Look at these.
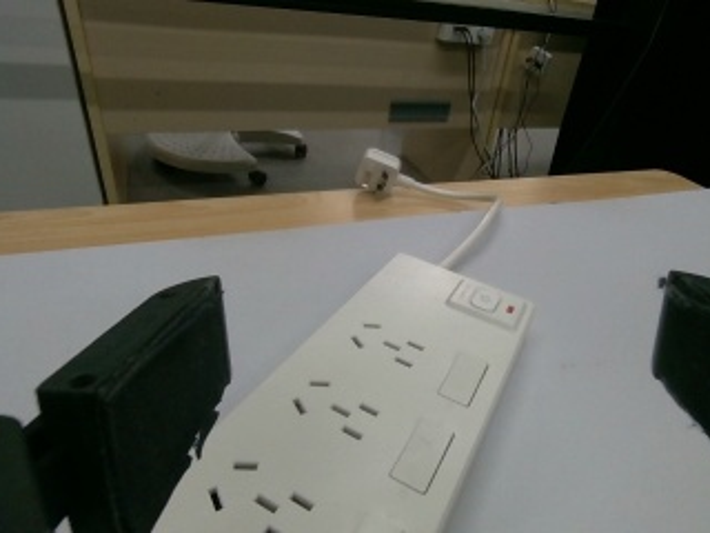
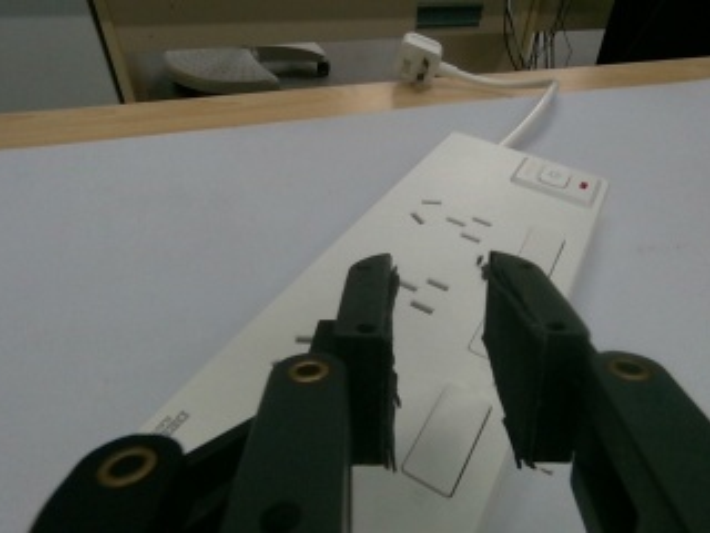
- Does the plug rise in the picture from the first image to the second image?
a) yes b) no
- a)
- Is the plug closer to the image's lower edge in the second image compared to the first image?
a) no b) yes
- a)
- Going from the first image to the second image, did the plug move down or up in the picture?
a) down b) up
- b)
